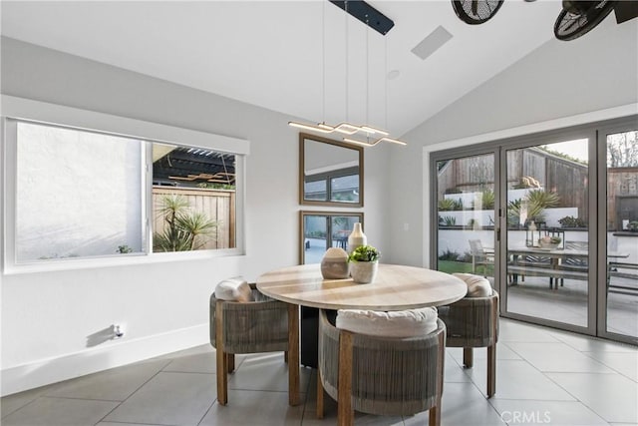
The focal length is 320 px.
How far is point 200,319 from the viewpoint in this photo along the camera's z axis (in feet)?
10.1

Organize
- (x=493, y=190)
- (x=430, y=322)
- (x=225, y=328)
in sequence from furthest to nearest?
1. (x=493, y=190)
2. (x=225, y=328)
3. (x=430, y=322)

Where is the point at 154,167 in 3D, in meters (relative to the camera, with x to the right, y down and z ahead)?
(-1.49, -0.41, 2.90)

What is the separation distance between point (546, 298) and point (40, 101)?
4977mm

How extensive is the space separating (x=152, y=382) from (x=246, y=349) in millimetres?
920

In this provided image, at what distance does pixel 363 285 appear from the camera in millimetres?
2080

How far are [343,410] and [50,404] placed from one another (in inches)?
75.5

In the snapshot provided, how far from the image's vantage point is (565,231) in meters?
3.38

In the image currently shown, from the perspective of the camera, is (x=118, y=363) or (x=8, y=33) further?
(x=118, y=363)

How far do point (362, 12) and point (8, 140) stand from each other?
109 inches

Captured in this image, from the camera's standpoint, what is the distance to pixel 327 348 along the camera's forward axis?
1636 millimetres

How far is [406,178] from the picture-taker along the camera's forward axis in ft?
15.7

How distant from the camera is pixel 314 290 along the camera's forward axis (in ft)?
6.32

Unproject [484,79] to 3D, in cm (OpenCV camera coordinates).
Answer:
(197, -158, 381)

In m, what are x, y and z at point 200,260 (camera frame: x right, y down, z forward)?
(-1.13, 0.46, 3.09)

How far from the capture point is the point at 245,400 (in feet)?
6.79

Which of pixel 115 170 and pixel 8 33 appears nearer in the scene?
pixel 8 33

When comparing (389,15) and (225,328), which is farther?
(389,15)

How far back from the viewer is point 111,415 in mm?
1916

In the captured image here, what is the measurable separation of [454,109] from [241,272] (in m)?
3.33

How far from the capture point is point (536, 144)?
352 centimetres

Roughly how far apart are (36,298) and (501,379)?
11.1ft

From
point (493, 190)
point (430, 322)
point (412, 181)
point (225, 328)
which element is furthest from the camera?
point (412, 181)
